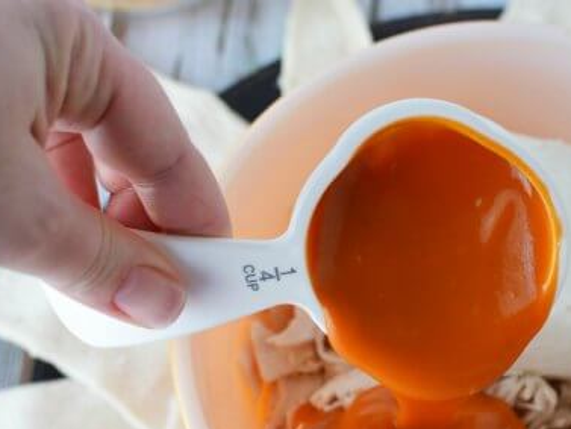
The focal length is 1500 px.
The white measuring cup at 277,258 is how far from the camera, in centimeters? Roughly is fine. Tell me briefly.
The distance between the lens and the white measuring cup at 277,258 is 35 cm.

